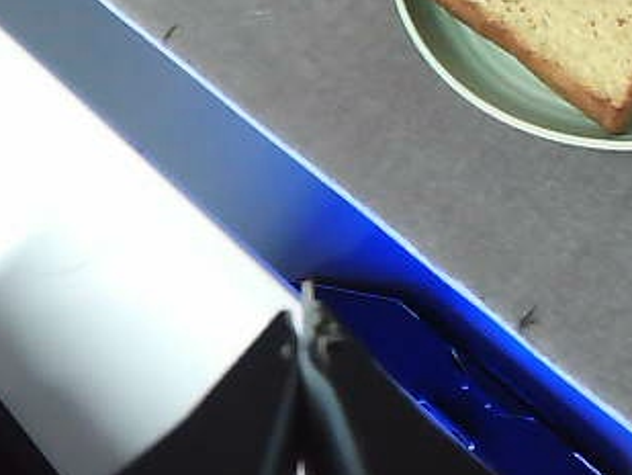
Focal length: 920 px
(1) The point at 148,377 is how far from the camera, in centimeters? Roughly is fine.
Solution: 40 cm.
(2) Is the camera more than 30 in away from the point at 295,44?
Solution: No.
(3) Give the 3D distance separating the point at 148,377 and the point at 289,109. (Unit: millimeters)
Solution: 132 mm.
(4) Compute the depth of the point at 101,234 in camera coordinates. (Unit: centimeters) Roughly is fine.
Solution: 43 cm.
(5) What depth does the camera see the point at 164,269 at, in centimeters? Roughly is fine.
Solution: 41 cm.
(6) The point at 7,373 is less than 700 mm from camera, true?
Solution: Yes.
